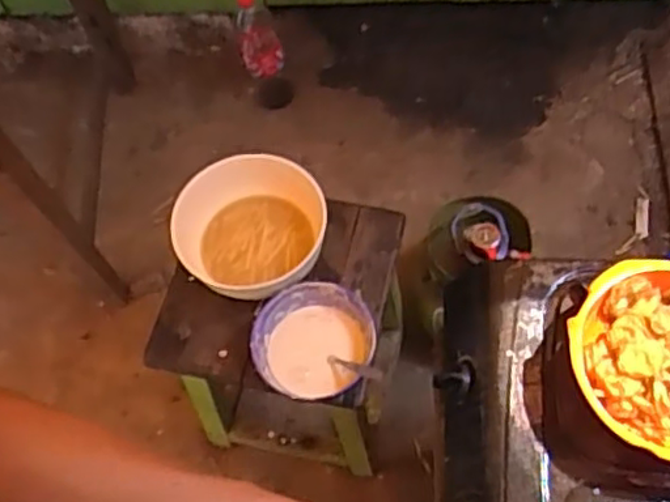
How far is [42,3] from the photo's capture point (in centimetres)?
169.9

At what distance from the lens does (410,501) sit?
1.38 m

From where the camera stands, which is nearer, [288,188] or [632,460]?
[632,460]

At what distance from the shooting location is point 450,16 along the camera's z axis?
1.75m

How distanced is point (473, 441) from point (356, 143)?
3.307 ft

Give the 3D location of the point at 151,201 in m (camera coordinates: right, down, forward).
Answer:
(-0.380, -0.102, 1.633)

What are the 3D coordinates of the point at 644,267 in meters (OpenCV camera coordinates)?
(0.323, 0.017, 0.798)

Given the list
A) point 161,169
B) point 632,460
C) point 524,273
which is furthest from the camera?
point 161,169

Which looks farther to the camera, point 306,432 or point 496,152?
point 496,152

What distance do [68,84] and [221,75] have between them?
0.33 meters

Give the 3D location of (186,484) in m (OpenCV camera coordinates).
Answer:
(-0.088, 0.138, 0.465)

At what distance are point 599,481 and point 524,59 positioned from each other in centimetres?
119.5

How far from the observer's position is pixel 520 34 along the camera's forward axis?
5.718ft

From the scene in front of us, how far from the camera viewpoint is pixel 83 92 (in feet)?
5.55

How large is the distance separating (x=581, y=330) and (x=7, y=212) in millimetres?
1274

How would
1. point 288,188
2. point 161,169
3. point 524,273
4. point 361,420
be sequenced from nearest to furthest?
point 524,273 → point 288,188 → point 361,420 → point 161,169

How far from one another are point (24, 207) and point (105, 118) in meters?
0.25

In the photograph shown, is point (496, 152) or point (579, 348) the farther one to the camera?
point (496, 152)

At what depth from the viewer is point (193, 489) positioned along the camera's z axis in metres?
0.47

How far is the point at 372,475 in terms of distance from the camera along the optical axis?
1.41 meters

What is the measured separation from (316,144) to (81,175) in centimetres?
50.8

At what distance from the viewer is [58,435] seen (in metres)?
0.44

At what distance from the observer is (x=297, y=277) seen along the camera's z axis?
0.98m
